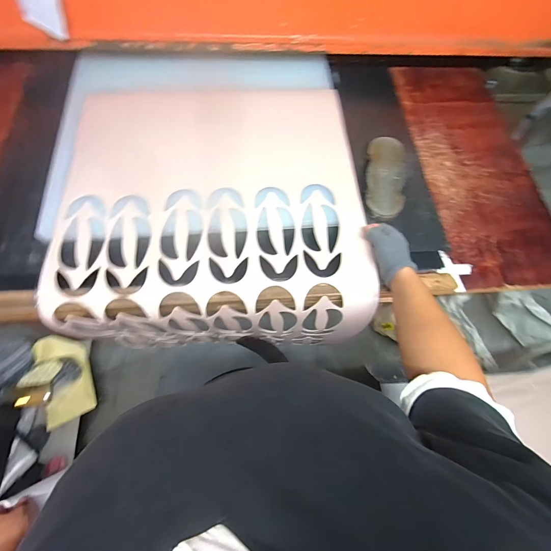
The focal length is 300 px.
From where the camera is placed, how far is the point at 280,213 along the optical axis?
21.69 inches

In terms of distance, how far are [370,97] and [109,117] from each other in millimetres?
676

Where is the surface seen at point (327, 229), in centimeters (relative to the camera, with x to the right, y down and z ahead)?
(9.6, -8.4, 54.9)

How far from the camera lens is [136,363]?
1.294 m

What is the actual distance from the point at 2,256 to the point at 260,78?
0.655 metres

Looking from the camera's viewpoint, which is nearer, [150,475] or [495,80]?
[150,475]

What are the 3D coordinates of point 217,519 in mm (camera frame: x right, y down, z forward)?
(-32, 133, 162)

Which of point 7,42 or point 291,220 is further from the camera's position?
point 7,42

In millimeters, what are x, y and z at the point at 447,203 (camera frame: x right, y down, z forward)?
(362, -151, 626)

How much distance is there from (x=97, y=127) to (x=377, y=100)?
2.344ft

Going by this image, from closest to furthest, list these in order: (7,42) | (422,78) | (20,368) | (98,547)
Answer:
1. (98,547)
2. (7,42)
3. (422,78)
4. (20,368)

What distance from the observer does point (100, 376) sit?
1.308m

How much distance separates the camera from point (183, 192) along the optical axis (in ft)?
1.873

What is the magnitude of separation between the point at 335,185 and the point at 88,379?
3.780 feet

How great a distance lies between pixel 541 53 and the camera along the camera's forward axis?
0.759 metres

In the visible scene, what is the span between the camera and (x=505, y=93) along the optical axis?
33.41 inches

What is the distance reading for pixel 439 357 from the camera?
1.332 feet

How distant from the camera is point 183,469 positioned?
0.186 meters

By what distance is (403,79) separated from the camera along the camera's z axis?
78.3 cm

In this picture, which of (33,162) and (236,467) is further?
(33,162)

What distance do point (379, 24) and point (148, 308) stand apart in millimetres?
832

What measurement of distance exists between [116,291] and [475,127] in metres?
0.890

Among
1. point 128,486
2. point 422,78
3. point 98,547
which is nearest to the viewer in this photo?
point 98,547
